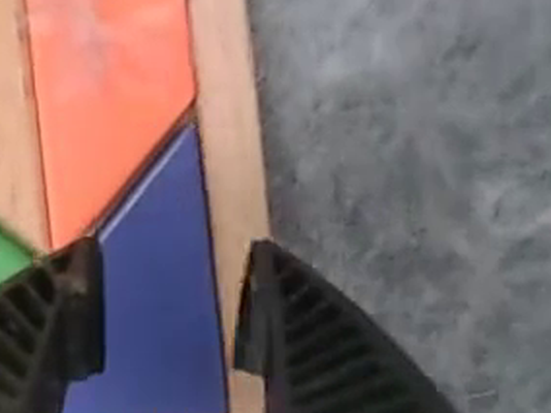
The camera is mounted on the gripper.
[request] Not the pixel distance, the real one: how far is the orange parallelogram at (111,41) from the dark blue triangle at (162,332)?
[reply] About 4.9 cm apart.
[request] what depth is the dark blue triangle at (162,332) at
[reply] Maybe 14.9 cm.
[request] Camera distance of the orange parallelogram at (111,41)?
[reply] About 14.3 cm from the camera.
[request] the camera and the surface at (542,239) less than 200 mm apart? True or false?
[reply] True.
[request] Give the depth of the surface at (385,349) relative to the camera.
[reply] It's roughly 10.9 cm from the lens.
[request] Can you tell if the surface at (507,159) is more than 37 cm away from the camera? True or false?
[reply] False.
